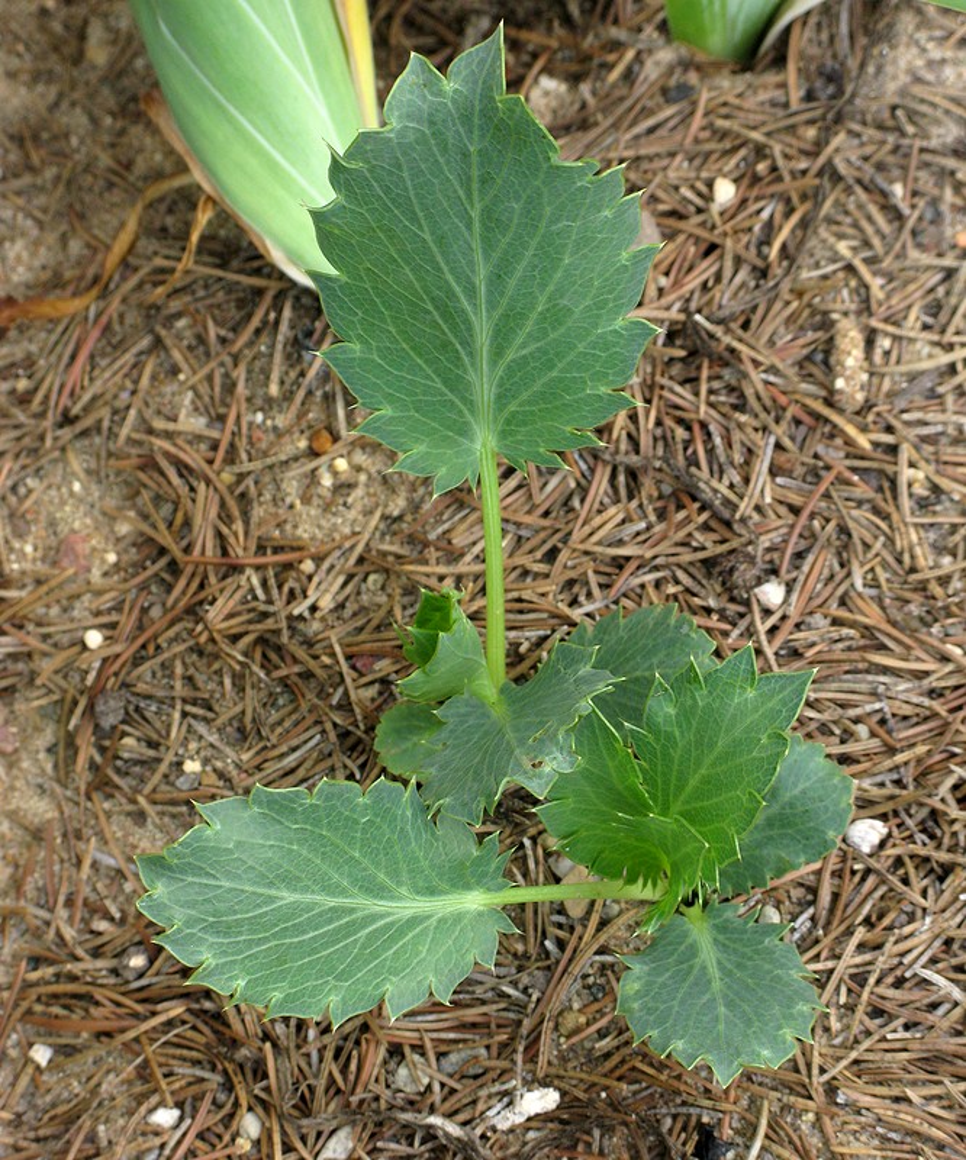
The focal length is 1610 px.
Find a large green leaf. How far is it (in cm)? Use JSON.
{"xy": [479, 276], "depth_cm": 28.1}
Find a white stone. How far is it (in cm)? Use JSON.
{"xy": [527, 1108], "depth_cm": 30.0}
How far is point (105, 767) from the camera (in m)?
0.331
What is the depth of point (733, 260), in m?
0.341
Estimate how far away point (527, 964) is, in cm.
30.9
